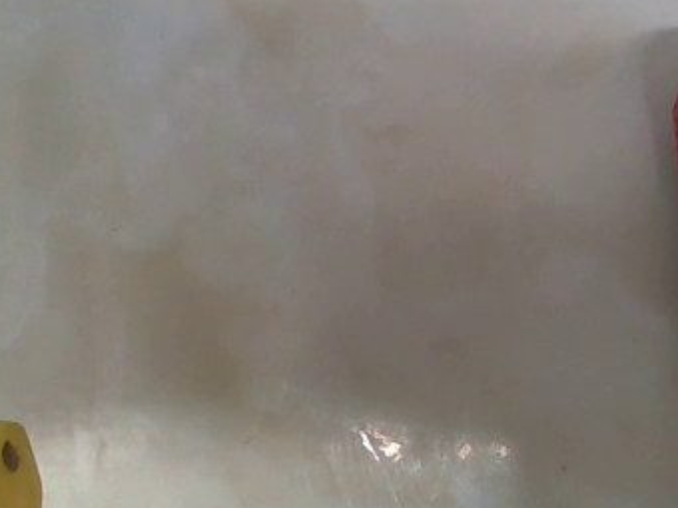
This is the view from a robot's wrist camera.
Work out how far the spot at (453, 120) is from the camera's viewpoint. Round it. Approx. 9 centimetres.
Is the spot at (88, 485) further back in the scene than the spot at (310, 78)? Yes.
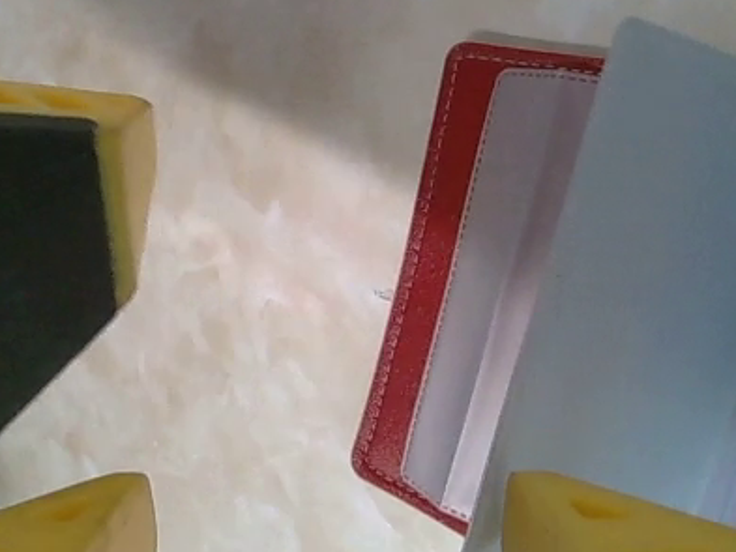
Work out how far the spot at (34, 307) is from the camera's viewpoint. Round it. Approx. 11 centimetres.
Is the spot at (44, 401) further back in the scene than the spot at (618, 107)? Yes.
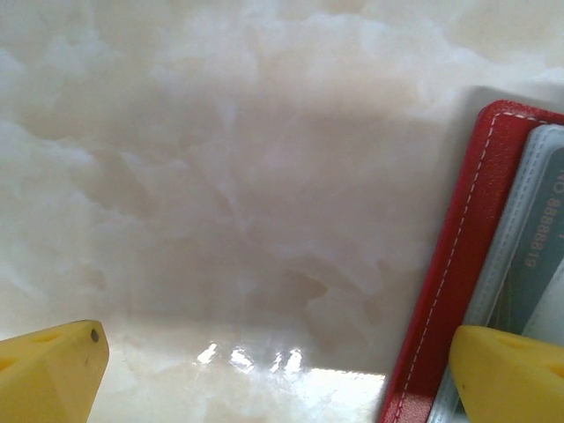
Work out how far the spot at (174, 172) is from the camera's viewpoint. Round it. Approx. 10 centimetres.
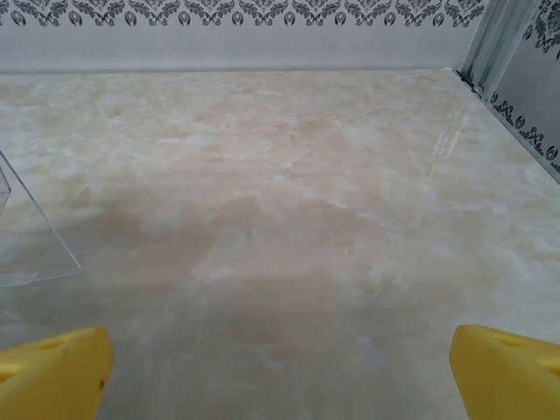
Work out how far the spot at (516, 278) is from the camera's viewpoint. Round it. Approx. 21 centimetres.
